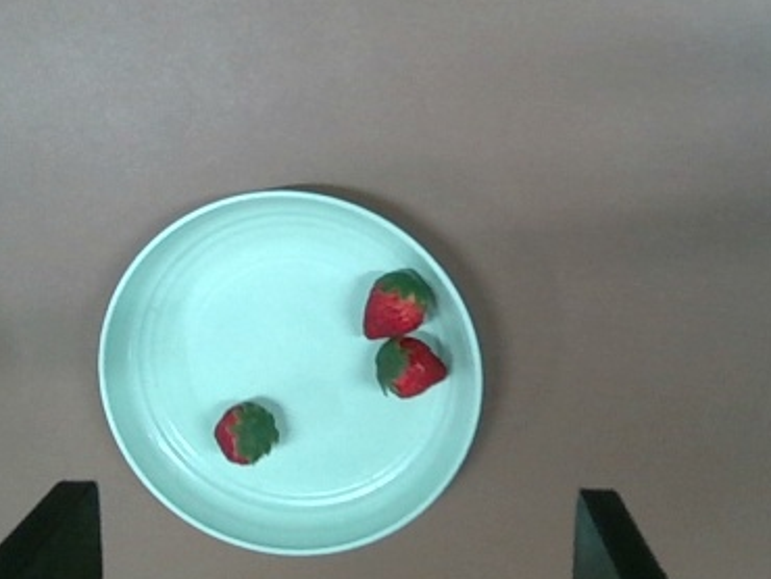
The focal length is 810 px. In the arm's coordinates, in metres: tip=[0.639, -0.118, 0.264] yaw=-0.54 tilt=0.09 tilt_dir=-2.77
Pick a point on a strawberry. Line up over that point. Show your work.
Strawberry: at (399, 305)
Spot straight below the gripper: (395, 279)
Error right in the image ≈ 0.002 m
Error up in the image ≈ -0.011 m
Image right, in the arm's axes = (cos(yaw), sin(yaw)) = (cos(-0.54), sin(-0.54)) = (0.858, -0.514)
Image up, in the arm's axes = (-sin(yaw), cos(yaw)) = (0.514, 0.858)
Move = error right × image right + error up × image up = 0.002 × (0.858, -0.514) + (-0.011) × (0.514, 0.858) = (-0.004, -0.010) m
New position = tip + move = (0.639, -0.118) + (-0.004, -0.010) = (0.635, -0.128) m
Distance to move = √((-0.004)² + (-0.010)²) = 0.011 m
Lined up to begin with (within 0.02 m)? 0.011 < 0.02, so yes
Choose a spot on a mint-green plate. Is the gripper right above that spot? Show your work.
Mint-green plate: at (242, 303)
Spot straight below the gripper: (395, 279)
Error right in the image ≈ -0.082 m
Error up in the image ≈ -0.017 m
Image right, in the arm's axes = (cos(yaw), sin(yaw)) = (cos(-0.54), sin(-0.54)) = (0.858, -0.514)
Image up, in the arm's axes = (-sin(yaw), cos(yaw)) = (0.514, 0.858)
Move = error right × image right + error up × image up = -0.082 × (0.858, -0.514) + (-0.017) × (0.514, 0.858) = (-0.079, 0.028) m
New position = tip + move = (0.639, -0.118) + (-0.079, 0.028) = (0.560, -0.090) m
Distance to move = √((-0.079)² + 0.028²) = 0.084 m
Lined up (within 0.02 m)? 0.084 ≥ 0.02, so no
